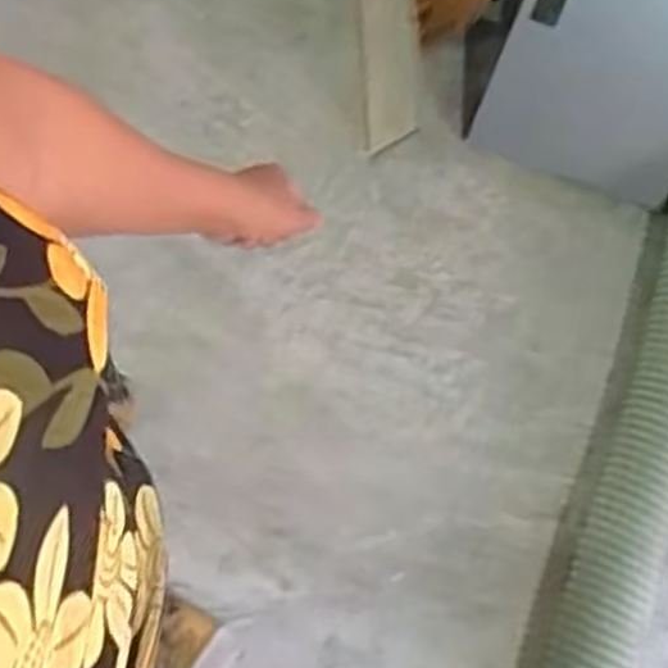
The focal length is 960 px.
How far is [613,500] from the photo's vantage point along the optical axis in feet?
4.535

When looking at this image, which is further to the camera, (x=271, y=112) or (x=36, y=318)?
(x=271, y=112)

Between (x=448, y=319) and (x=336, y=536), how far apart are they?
337mm

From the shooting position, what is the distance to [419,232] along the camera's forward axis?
1.400 meters

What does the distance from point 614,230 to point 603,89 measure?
0.689 ft

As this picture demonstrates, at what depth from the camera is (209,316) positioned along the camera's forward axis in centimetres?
134.5

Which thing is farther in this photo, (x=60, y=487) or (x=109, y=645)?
(x=109, y=645)

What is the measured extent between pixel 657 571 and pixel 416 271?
51.0 cm

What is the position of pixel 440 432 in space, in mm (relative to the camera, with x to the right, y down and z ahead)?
(146, 132, 1375)

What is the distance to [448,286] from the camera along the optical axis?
1406mm

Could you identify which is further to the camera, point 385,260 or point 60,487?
point 385,260

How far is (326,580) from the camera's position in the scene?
4.339 ft

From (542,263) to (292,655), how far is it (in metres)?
0.635

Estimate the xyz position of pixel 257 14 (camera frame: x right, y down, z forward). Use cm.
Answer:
(-11.7, -49.0, 141.5)

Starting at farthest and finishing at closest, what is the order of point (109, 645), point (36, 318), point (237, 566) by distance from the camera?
point (237, 566)
point (109, 645)
point (36, 318)

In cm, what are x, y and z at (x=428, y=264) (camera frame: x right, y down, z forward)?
(13.7, -10.3, 140.0)

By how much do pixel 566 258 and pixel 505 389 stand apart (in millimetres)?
210

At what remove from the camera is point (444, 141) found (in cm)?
142.0

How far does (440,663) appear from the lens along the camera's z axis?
132.7 cm

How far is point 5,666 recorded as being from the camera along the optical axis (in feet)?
0.926

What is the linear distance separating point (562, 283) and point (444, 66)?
368mm

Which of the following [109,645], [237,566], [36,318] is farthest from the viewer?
[237,566]

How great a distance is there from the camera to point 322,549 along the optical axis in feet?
4.353
